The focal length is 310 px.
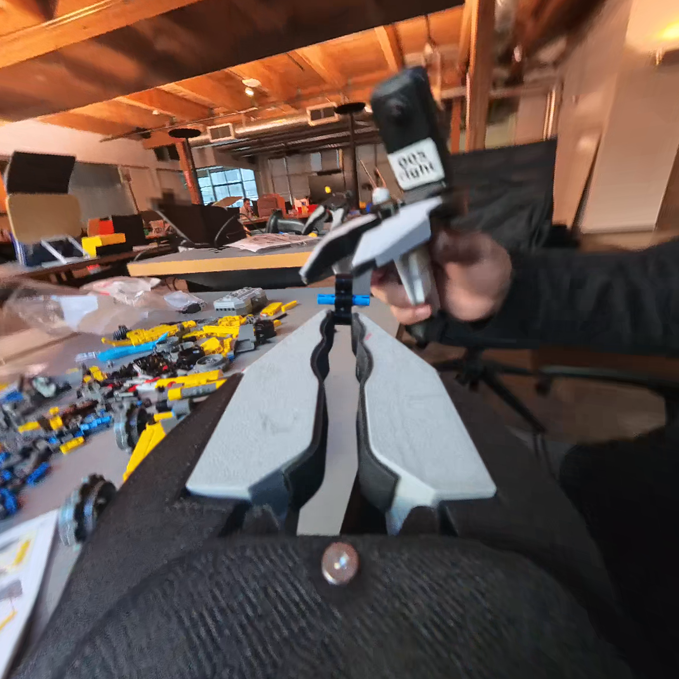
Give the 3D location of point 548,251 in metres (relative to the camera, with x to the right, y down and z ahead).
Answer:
(0.211, -0.087, 0.313)

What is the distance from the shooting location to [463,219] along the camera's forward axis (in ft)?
3.383

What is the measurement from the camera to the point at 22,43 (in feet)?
13.395

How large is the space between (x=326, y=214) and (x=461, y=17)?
5.882 metres

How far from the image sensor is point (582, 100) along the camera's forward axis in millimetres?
4693

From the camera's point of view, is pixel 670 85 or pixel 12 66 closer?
pixel 670 85

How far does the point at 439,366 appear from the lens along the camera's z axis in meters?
1.374

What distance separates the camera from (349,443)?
0.760 ft

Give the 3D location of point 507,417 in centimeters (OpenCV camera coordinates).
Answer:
(66.8, 31.3, 122.0)

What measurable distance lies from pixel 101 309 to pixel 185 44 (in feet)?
16.005

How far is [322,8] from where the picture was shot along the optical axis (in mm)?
3292

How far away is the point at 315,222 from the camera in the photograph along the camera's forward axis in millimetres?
940

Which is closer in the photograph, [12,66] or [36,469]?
[36,469]

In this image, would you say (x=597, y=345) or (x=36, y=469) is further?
(x=597, y=345)

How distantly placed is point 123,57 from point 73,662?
5.834 metres

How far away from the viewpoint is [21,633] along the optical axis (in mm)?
140

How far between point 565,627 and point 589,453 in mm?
304

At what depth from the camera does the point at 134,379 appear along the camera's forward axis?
37.0 centimetres

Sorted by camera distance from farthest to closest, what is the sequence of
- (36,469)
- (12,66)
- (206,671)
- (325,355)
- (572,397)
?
(12,66), (572,397), (36,469), (325,355), (206,671)

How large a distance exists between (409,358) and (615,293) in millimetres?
311

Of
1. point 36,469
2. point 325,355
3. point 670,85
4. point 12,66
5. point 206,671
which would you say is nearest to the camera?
point 206,671

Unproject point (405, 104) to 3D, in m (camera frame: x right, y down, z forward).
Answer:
(0.048, -0.169, 0.229)

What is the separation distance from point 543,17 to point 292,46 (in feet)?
12.171
